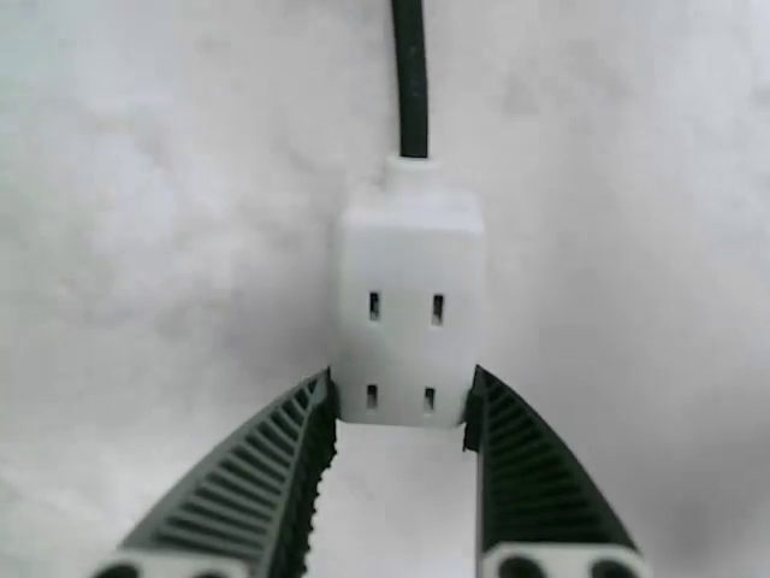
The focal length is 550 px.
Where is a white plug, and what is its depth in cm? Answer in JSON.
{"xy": [410, 247], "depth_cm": 10.0}
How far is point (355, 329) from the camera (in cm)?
10.9
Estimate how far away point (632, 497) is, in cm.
15.9
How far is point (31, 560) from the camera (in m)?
0.176
